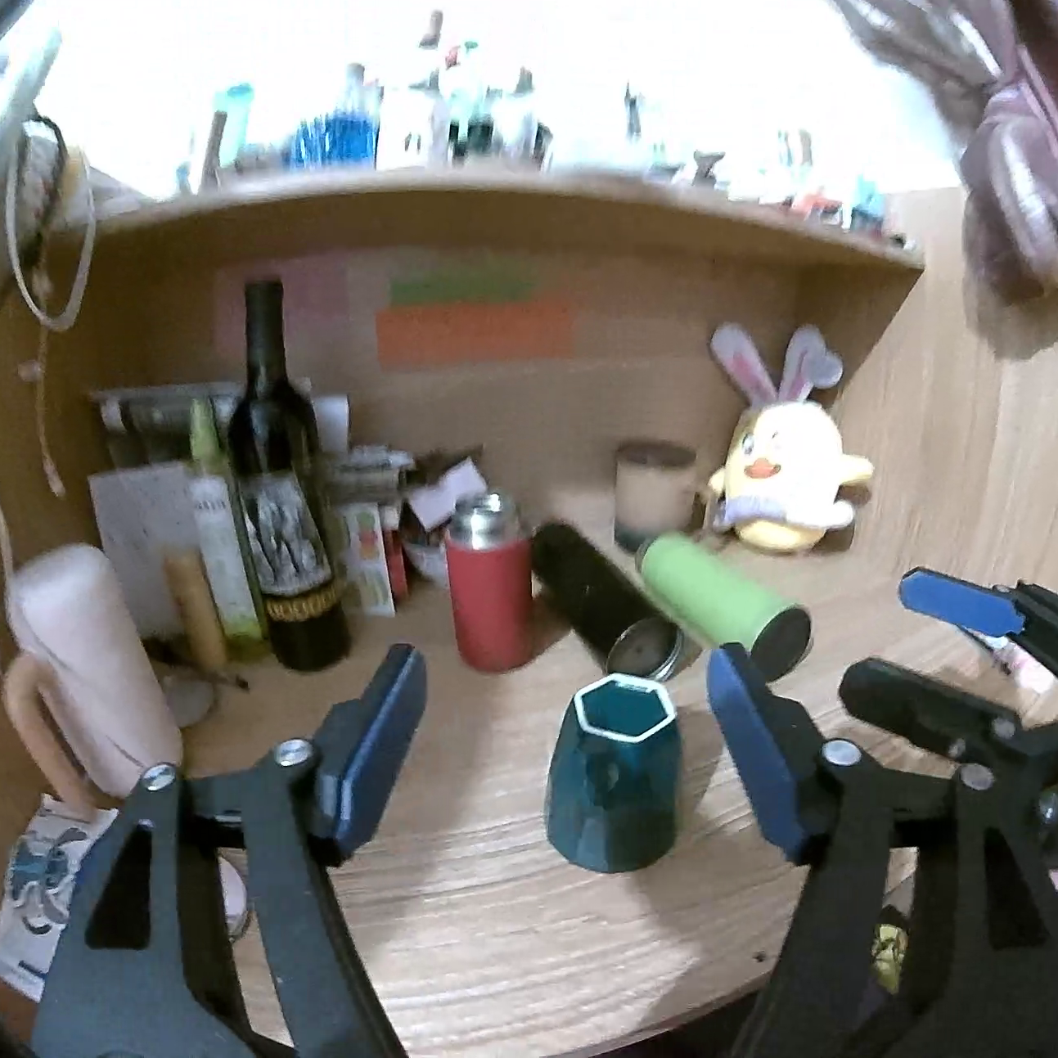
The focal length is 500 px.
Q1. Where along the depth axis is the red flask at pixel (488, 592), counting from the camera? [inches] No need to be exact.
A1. approximately 13 inches

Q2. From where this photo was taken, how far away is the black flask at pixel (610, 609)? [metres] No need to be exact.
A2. approximately 0.36 metres

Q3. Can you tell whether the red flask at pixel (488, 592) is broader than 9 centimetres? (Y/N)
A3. N

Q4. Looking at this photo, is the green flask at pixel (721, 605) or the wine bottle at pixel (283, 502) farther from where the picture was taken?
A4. the green flask

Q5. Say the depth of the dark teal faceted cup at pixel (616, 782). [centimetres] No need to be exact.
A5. approximately 19 centimetres

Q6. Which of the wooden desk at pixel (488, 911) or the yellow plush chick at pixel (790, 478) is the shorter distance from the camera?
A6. the wooden desk

